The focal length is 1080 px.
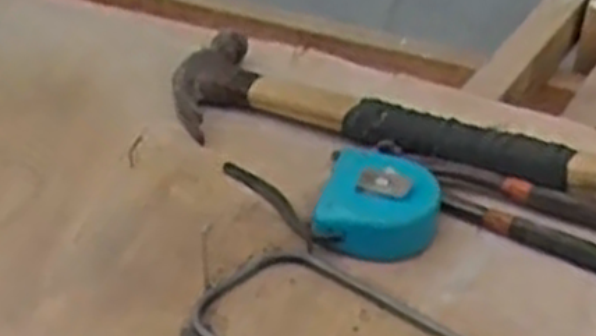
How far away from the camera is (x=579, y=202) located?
0.76 meters

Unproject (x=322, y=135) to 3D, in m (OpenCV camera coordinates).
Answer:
(0.018, -0.024, 0.826)

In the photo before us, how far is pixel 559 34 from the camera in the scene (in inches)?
45.98

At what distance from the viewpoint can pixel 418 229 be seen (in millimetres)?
719

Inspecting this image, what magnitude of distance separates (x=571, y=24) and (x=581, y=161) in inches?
18.31

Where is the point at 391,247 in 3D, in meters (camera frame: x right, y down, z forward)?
(0.061, 0.052, 0.714)

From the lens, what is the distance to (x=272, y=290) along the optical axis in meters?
0.69

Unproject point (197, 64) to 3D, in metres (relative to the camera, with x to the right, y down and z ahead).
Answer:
(-0.082, -0.084, 0.876)

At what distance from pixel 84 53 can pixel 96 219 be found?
22.2 centimetres

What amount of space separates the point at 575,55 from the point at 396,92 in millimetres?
393

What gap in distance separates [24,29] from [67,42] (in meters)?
0.06

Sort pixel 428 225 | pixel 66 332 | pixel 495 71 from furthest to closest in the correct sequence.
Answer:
pixel 495 71 > pixel 428 225 > pixel 66 332

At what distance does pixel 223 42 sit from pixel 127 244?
0.847ft

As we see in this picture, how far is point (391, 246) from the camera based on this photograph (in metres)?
0.71

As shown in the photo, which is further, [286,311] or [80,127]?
[80,127]

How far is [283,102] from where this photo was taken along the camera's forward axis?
0.85m

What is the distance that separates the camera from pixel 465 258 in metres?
0.72

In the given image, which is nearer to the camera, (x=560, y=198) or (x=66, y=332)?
(x=66, y=332)

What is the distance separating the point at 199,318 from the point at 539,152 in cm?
27.2

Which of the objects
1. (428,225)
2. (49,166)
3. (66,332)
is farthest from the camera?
(49,166)

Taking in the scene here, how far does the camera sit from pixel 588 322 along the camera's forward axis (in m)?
0.67

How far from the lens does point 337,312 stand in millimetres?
675

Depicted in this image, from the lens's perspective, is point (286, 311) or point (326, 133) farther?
point (326, 133)
